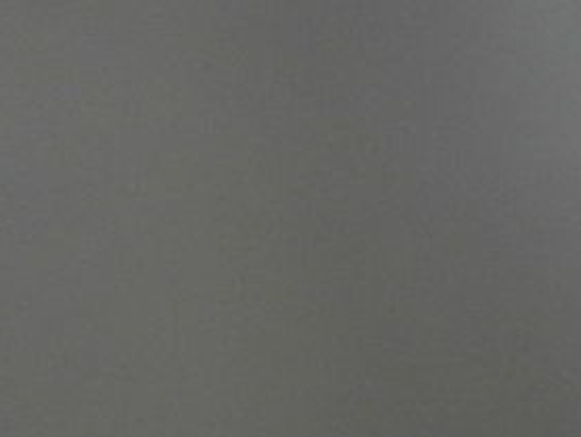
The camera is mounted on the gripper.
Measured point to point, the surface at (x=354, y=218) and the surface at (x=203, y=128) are 0.092 meters apart.
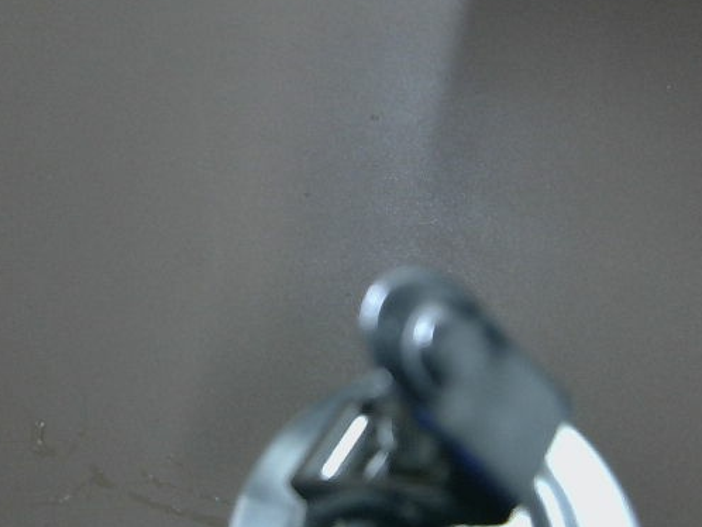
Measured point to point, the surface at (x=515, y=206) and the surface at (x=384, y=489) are 0.164 meters apart.
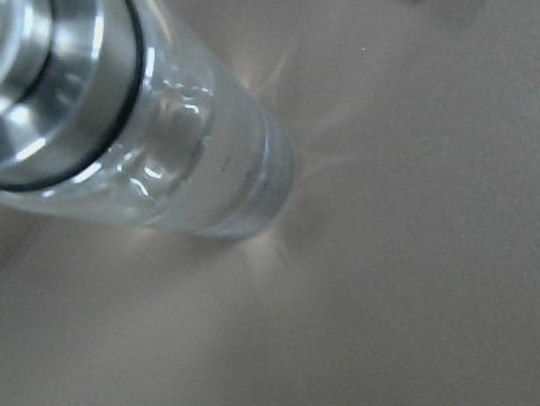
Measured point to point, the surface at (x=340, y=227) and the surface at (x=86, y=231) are 0.117 meters apart.
